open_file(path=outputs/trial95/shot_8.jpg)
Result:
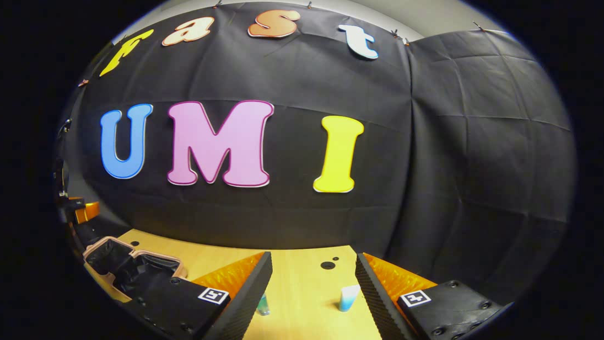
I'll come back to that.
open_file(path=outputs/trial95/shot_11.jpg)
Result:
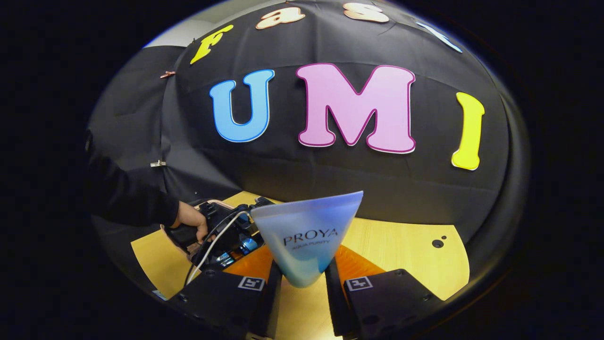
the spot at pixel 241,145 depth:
23 in
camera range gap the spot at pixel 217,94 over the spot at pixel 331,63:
6 in
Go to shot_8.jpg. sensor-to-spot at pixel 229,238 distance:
25 in
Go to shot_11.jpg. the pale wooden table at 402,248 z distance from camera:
15 in
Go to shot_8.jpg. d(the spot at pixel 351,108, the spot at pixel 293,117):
9 in
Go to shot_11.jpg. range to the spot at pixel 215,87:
19 in
